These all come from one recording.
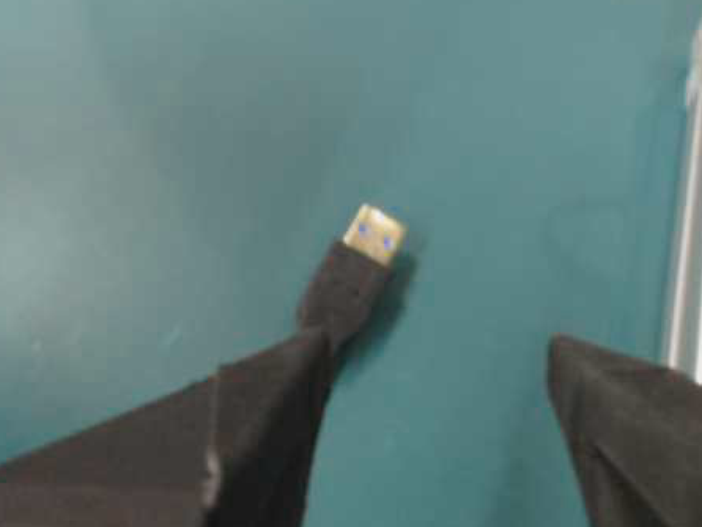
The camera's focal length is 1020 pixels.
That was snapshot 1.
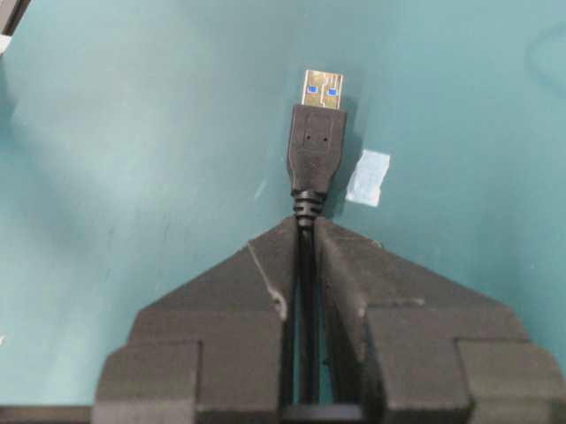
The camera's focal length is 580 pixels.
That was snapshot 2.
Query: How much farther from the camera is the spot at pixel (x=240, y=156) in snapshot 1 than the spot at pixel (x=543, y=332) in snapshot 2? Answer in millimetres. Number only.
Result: 119
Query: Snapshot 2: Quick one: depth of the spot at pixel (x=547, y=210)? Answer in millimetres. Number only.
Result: 148
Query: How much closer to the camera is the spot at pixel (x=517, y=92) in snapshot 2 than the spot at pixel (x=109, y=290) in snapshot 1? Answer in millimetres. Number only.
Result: 84
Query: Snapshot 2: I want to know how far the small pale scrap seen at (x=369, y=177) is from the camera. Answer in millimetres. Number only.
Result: 152
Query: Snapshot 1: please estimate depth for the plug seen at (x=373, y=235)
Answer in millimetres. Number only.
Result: 243
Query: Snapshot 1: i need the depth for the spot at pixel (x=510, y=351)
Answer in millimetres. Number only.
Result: 238
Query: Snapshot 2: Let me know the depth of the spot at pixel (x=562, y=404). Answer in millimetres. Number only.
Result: 65
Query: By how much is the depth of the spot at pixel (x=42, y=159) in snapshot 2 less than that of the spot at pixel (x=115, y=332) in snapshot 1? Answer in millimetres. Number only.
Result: 75
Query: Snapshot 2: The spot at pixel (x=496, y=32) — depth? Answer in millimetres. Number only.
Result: 157
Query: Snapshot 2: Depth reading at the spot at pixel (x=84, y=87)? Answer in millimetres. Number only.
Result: 161
